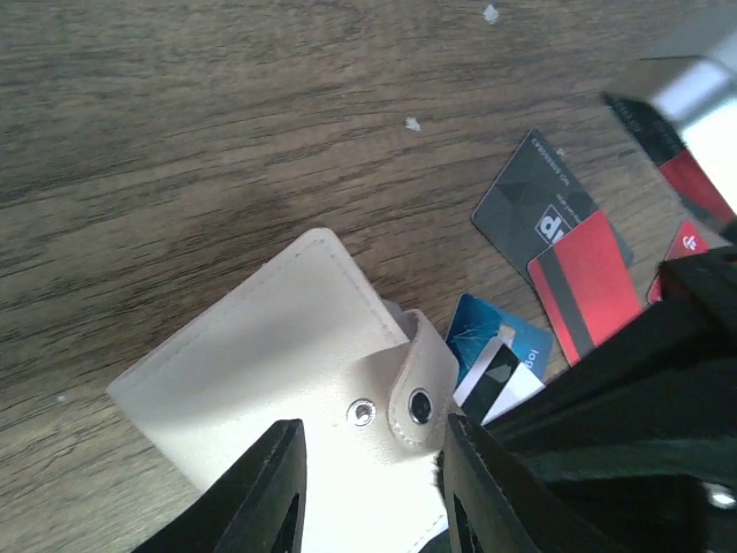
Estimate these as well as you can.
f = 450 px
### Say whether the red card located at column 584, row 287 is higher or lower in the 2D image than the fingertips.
Higher

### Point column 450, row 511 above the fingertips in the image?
No

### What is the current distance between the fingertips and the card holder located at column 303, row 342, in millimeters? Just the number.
43

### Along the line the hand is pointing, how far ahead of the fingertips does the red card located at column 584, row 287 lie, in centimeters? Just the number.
11.3

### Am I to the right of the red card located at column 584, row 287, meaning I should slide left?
No

